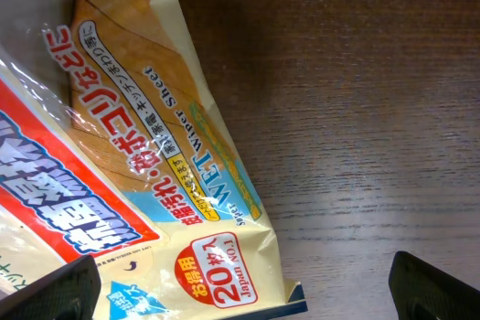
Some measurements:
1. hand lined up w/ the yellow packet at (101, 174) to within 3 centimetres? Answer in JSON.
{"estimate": false}
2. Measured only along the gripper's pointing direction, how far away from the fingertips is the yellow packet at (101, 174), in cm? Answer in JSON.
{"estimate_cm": 1.1}
